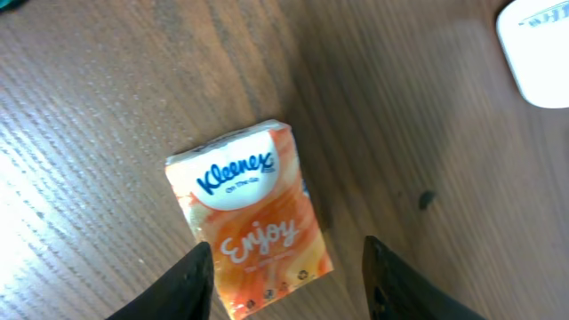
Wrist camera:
How far does the packet at pixel x=236, y=178 sit from the gripper fingertips, in mm?
36mm

